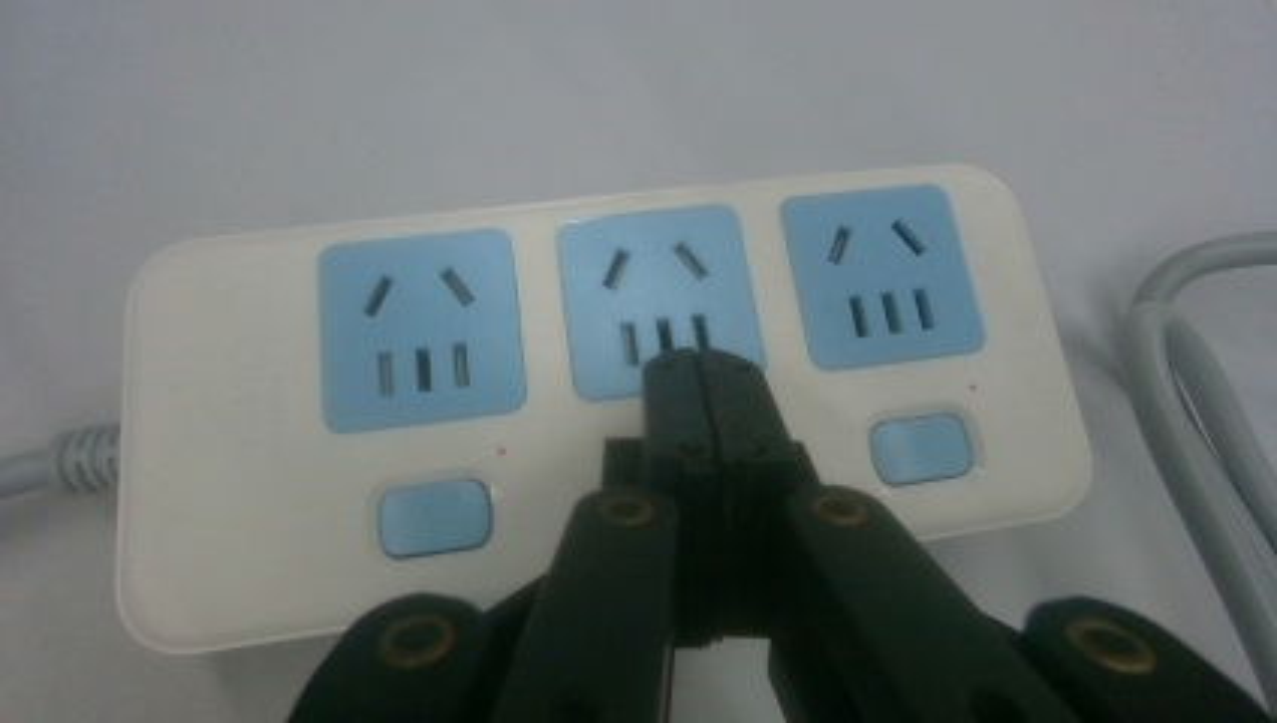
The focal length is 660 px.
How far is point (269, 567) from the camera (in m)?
0.103
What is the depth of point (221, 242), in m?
0.115
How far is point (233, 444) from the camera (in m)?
0.107
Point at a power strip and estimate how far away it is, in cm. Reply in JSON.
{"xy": [384, 375], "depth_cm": 11.1}
